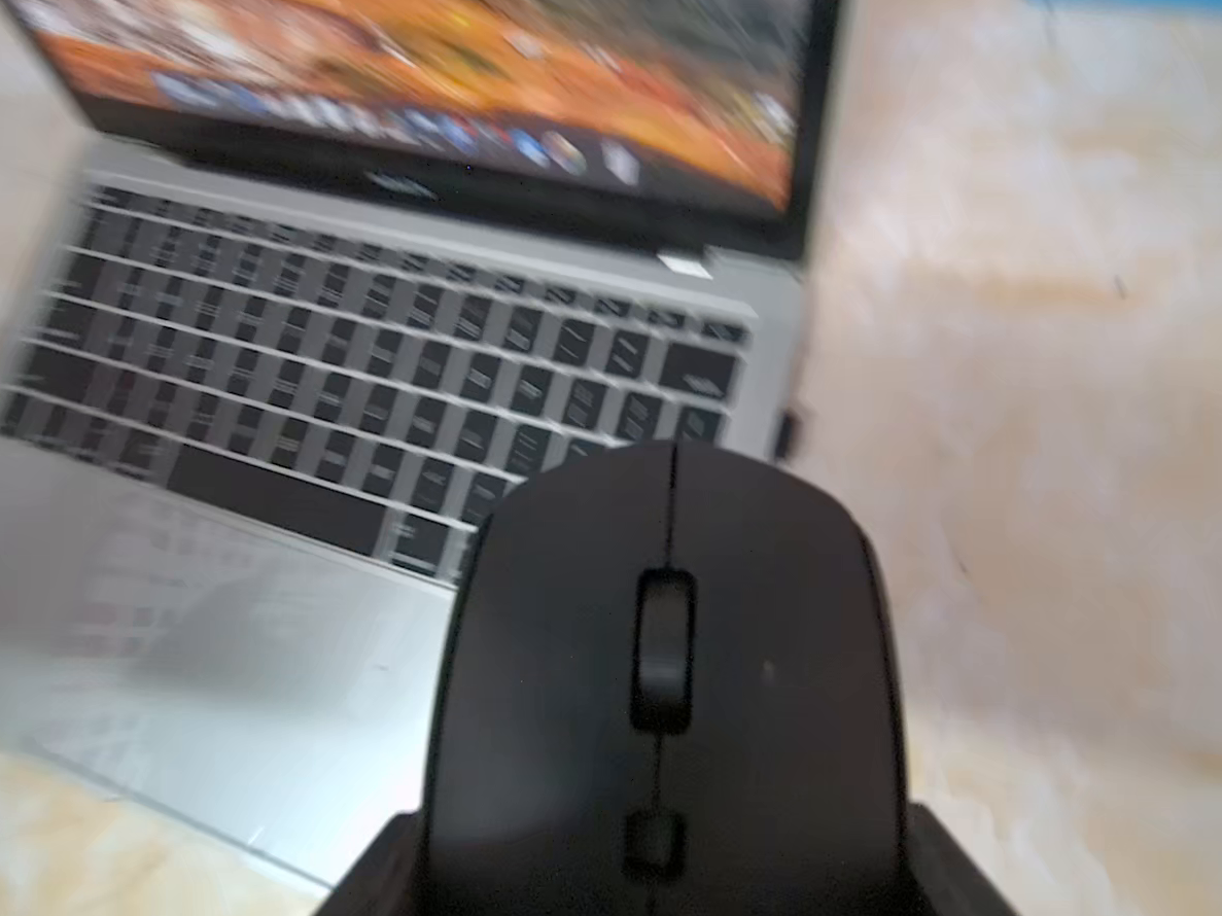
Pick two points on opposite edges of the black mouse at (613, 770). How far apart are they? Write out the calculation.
Actual size ≈ 5.7 cm
Edges: (427, 770), (903, 770)
Apparent size = 903 - 427 = 476 px
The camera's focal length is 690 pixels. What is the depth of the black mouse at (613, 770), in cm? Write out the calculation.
Distance from the camera = focal length · actual size / apparent size = 690 · 5.7 / 476 = 8.3 cm
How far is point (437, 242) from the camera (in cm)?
25.6
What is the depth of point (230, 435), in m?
0.25
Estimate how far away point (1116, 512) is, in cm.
20.6
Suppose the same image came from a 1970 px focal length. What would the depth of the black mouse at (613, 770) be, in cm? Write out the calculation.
Distance from the camera = focal length · actual size / apparent size = 1970 · 5.7 / 476 = 23.6 cm
